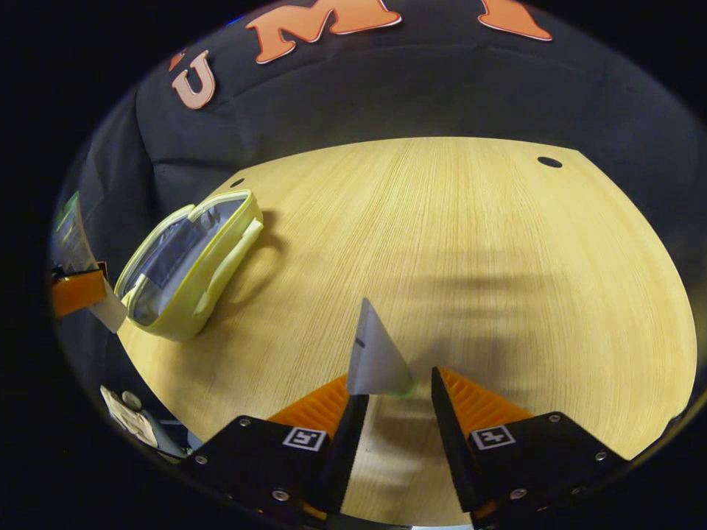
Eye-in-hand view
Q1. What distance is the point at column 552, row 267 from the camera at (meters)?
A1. 0.19 meters

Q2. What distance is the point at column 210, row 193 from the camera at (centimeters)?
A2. 83 centimeters

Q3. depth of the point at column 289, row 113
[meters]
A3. 0.52 meters

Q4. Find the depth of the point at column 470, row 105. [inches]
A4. 15 inches

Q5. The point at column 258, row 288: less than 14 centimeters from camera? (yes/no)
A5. no

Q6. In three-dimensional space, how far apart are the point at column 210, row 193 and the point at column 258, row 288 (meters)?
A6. 0.82 meters

